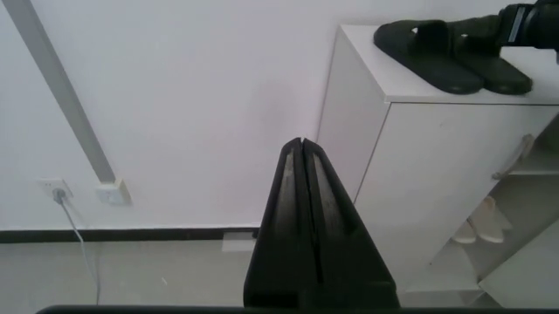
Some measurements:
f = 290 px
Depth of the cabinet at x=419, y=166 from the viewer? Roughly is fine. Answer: Roughly 40 cm.
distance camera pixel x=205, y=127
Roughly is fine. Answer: Roughly 67 cm.
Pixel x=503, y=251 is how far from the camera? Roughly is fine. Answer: Roughly 72 cm.
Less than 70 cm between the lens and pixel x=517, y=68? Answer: Yes.
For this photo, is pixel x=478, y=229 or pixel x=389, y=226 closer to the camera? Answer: Pixel x=389, y=226.
